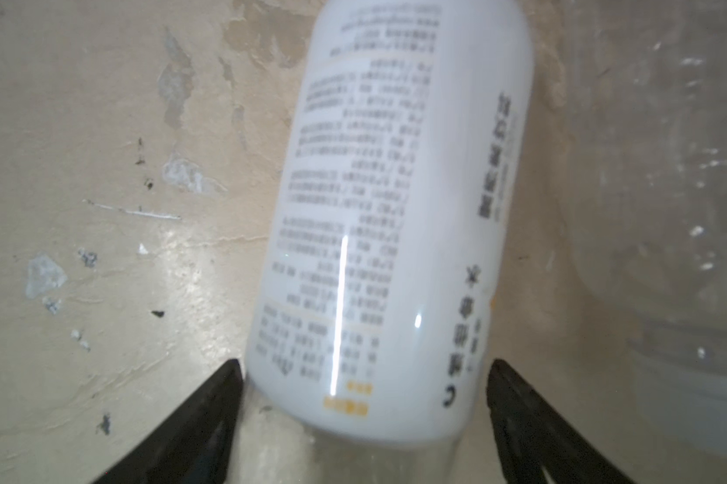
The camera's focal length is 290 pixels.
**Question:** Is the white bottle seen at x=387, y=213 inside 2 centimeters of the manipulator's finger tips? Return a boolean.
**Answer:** false

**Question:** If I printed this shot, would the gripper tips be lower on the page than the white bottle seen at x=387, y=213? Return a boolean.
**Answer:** true

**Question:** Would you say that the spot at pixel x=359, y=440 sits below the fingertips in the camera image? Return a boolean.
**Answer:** true

